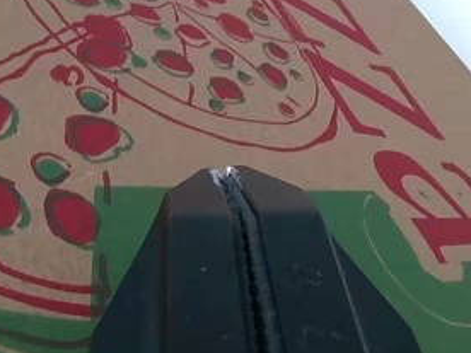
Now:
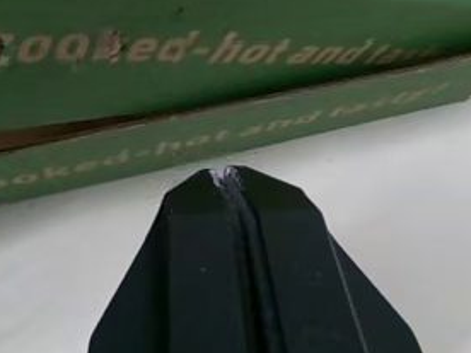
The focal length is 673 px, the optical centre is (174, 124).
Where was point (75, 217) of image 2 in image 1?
out of view
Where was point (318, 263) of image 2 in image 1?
on the gripper
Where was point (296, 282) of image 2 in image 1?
on the gripper
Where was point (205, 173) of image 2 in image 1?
on the gripper
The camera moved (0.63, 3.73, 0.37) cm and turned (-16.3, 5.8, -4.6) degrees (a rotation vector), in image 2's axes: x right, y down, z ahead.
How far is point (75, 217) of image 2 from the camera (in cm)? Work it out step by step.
Match in image 1: out of view, so can't triangulate
Depth by eye ≈ 17.2 cm
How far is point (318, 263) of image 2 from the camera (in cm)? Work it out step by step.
Match in image 1: it moves with the camera, so can't triangulate
Depth by eye ≈ 7.1 cm
